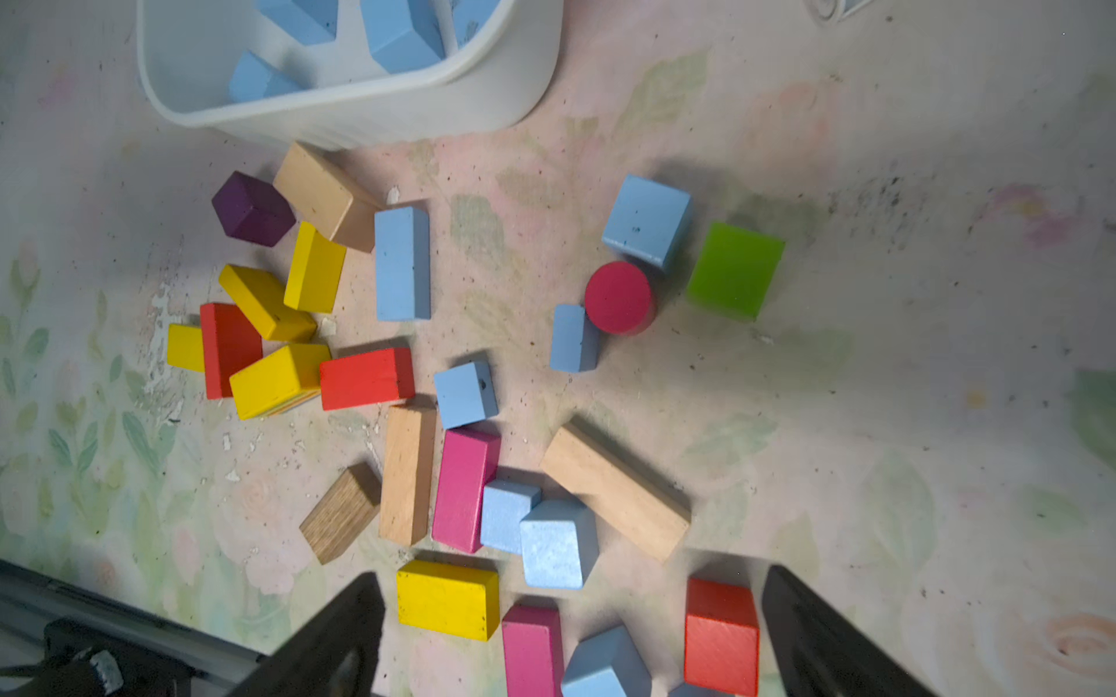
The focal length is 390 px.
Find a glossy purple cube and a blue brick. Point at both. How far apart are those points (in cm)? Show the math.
Glossy purple cube: pixel (253, 209), depth ≈ 25.0 cm
Blue brick: pixel (648, 221), depth ≈ 17.1 cm
Difference in the image plane ≈ 23.8 cm
Depth difference = 25.0 − 17.1 = 7.9 cm
Straight-line distance = √(difference in the image plane² + depth difference²) = √(23.8² + 7.9²) = 25.1 cm
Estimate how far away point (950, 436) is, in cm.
16.2
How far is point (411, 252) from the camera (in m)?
0.227
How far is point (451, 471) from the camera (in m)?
0.221
